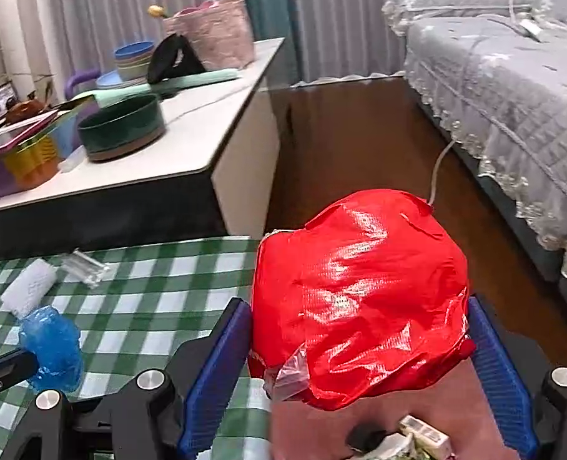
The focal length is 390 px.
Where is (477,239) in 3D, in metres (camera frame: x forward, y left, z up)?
(0.827, -0.456, -0.028)

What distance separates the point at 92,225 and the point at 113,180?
0.078 m

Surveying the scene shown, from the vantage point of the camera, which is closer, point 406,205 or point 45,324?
point 406,205

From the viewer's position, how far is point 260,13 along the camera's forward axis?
1.922 meters

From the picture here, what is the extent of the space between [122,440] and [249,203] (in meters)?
0.591

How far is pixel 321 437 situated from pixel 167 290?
254mm

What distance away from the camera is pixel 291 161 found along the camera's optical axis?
1366mm

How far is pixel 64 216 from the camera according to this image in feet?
1.610

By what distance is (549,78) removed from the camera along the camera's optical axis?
523 millimetres

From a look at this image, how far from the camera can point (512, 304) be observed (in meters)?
0.650

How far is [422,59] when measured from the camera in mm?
1252

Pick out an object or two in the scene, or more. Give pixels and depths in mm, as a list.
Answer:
- crumpled red plastic bag (363, 293): 103 mm
- blue bag (54, 349): 218 mm

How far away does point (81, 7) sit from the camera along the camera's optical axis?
1.929 meters

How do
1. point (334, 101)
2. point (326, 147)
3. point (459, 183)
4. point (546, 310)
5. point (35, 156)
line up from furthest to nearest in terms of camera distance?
point (334, 101)
point (326, 147)
point (459, 183)
point (546, 310)
point (35, 156)

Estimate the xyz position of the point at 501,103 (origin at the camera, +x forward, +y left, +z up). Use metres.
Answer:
(0.672, -0.446, 0.265)

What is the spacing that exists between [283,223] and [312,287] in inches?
36.94

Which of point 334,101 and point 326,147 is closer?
point 326,147

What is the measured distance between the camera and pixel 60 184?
50.2cm
